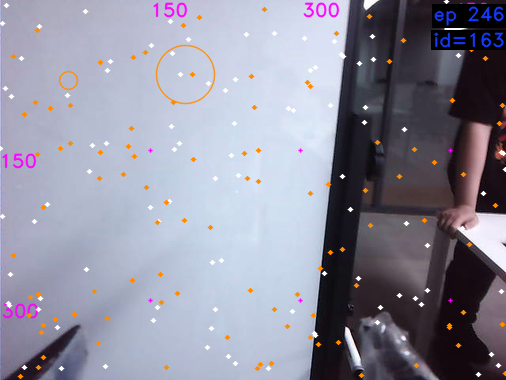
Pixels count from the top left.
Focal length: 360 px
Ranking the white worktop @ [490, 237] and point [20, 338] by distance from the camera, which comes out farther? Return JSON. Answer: {"estimate": "white worktop @ [490, 237]"}
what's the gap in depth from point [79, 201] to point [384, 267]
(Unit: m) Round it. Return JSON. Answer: {"estimate_m": 1.91}
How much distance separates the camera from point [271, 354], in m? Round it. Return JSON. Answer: {"estimate_m": 0.50}
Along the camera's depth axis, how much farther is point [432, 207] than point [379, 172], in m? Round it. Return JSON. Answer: {"estimate_m": 2.83}
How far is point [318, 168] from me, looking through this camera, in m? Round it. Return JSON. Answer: {"estimate_m": 0.42}
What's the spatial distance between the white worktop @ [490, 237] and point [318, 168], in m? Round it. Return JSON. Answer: {"estimate_m": 0.91}
